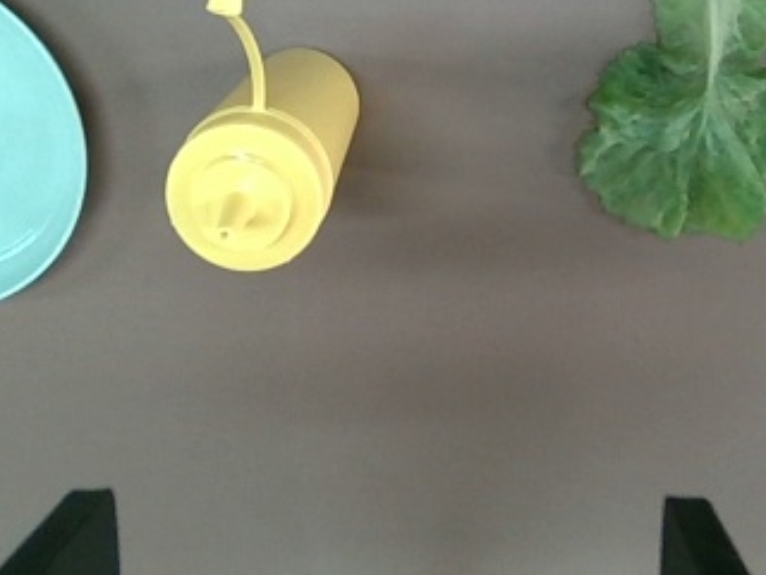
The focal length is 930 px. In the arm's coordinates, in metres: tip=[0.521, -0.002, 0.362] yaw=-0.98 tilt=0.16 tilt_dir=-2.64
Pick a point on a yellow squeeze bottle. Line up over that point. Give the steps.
Yellow squeeze bottle: at (254, 171)
Going straight down, the gripper lands at: (443, 108)
Error right in the image ≈ -0.068 m
Error up in the image ≈ 0.010 m (measured in the arm's xy plane; from this camera angle, the point appears below the landing spot)
Image right, in the arm's axes = (cos(yaw), sin(yaw)) = (cos(-0.98), sin(-0.98)) = (0.557, -0.830)
Image up, in the arm's axes = (-sin(yaw), cos(yaw)) = (0.830, 0.557)
Move = error right × image right + error up × image up = -0.068 × (0.557, -0.830) + 0.010 × (0.830, 0.557) = (-0.030, 0.062) m
New position = tip + move = (0.521, -0.002) + (-0.030, 0.062) = (0.491, 0.060) m
Length of the move = √((-0.030)² + 0.062²) = 0.069 m
Already lined up (within 0.02 m)? 0.069 ≥ 0.02, so no
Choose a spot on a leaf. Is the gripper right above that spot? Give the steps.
Leaf: at (685, 142)
Going straight down, the gripper lands at: (443, 108)
Error right in the image ≈ 0.132 m
Error up in the image ≈ -0.017 m
Image right, in the arm's axes = (cos(yaw), sin(yaw)) = (cos(-0.98), sin(-0.98)) = (0.557, -0.830)
Image up, in the arm's axes = (-sin(yaw), cos(yaw)) = (0.830, 0.557)
Move = error right × image right + error up × image up = 0.132 × (0.557, -0.830) + (-0.017) × (0.830, 0.557) = (0.059, -0.119) m
New position = tip + move = (0.521, -0.002) + (0.059, -0.119) = (0.580, -0.121) m
Length of the move = √(0.059² + (-0.119)²) = 0.133 m
Lined up (within 0.02 m)? 0.133 ≥ 0.02, so no
